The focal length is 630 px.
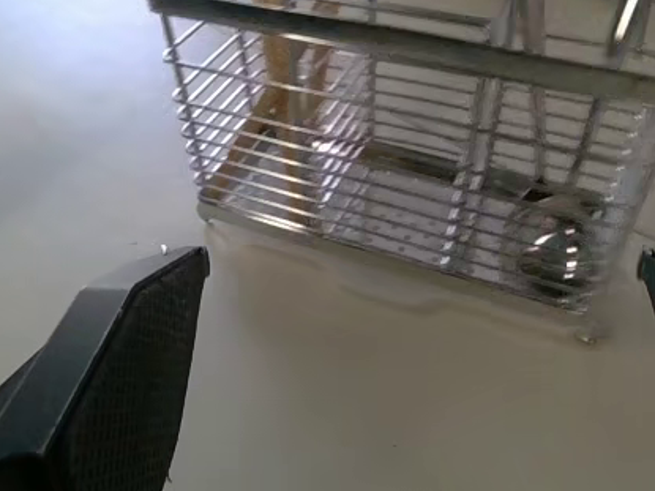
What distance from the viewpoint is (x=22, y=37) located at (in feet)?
1.639

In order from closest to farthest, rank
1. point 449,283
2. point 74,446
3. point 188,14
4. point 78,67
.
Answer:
point 74,446, point 188,14, point 449,283, point 78,67

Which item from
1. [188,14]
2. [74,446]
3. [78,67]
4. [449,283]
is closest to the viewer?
[74,446]

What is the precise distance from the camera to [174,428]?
0.087 meters

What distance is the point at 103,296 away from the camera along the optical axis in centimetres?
7.5

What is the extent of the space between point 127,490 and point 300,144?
0.852ft

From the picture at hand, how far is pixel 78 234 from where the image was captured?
1.130 ft

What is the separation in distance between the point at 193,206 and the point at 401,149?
0.424 feet

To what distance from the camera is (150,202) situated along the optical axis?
36.0 cm

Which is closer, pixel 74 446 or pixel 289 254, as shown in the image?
pixel 74 446

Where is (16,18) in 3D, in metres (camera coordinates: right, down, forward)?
(-0.267, -0.196, 0.524)

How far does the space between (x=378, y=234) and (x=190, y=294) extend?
24.5cm

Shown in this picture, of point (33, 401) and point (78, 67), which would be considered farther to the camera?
point (78, 67)

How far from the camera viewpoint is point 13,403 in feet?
0.201

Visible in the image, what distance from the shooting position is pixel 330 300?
0.307 m

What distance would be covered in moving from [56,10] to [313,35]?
414 mm

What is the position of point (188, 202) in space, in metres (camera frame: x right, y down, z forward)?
(-0.080, -0.025, 0.359)

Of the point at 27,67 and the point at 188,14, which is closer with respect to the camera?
the point at 188,14

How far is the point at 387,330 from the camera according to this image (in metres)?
0.293

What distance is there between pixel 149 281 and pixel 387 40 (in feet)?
0.508

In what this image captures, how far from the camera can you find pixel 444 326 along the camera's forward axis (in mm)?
293

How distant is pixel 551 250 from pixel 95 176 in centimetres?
26.5

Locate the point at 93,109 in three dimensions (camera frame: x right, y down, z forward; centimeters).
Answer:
(-16.2, -9.4, 42.7)
